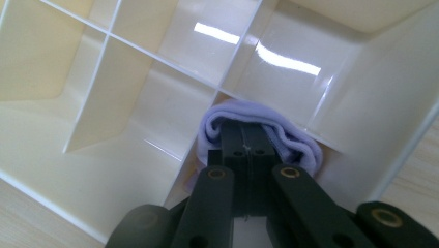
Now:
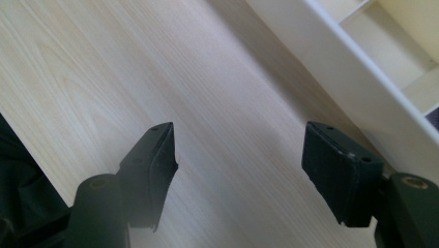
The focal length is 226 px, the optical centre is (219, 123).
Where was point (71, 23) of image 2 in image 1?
out of view
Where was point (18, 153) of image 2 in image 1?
out of view
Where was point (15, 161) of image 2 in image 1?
out of view
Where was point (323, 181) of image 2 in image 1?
on the gripper
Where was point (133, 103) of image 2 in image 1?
[15, 219]
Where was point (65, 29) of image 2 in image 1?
out of view
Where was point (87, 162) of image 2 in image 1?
out of view
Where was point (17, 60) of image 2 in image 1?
out of view
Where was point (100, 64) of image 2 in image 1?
out of view
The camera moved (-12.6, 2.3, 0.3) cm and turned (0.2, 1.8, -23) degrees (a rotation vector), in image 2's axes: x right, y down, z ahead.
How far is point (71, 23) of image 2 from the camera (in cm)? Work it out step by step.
In image 1: out of view, so can't triangulate
Depth by eye: about 19.0 cm
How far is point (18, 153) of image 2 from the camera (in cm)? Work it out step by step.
In image 1: out of view, so can't triangulate
Depth by eye: about 31.7 cm
